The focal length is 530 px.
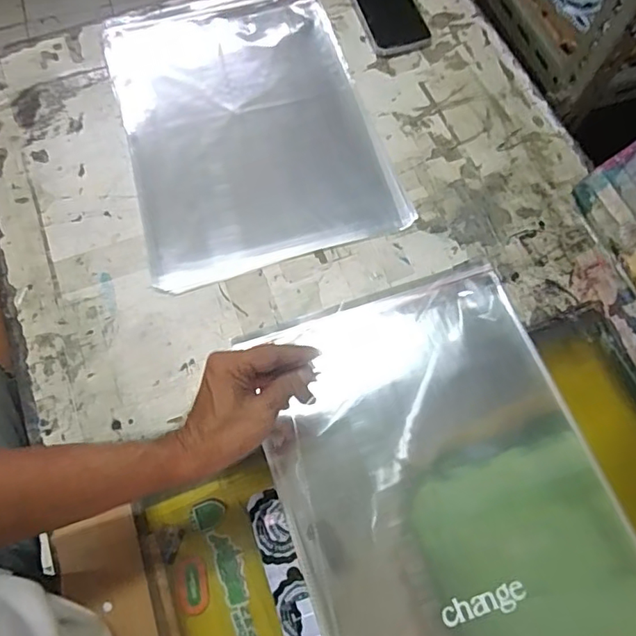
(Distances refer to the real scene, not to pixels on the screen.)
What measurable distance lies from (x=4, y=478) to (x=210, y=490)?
23.6 centimetres

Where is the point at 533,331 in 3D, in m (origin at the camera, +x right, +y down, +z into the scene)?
(0.232, 0.016, 0.587)

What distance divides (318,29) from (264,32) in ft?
0.323

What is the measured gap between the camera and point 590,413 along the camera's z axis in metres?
0.604

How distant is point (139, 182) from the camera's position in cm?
66.9

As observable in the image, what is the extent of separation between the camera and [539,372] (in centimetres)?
57.0

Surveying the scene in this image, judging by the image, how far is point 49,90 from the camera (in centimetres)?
71.2

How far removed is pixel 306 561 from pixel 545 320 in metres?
0.353

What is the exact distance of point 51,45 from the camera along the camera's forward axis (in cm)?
74.1

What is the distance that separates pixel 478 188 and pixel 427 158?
0.243 feet

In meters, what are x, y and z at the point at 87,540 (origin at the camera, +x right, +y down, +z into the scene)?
(-0.219, 0.211, 0.492)

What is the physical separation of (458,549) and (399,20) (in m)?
0.724

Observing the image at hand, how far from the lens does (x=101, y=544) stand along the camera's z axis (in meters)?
0.492

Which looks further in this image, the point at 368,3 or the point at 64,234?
the point at 368,3

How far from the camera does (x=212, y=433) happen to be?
405mm

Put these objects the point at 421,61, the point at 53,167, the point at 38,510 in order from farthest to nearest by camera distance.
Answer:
the point at 421,61
the point at 53,167
the point at 38,510

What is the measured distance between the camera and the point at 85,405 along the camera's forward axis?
54.5 centimetres

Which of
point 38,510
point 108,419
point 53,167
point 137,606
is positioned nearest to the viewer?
point 38,510

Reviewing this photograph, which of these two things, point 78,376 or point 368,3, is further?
point 368,3

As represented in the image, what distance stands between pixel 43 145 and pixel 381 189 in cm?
43.2

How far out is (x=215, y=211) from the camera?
64.3 cm

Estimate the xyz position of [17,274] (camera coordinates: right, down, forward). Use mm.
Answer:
(-346, -50, 604)

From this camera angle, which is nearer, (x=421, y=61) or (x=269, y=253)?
(x=269, y=253)
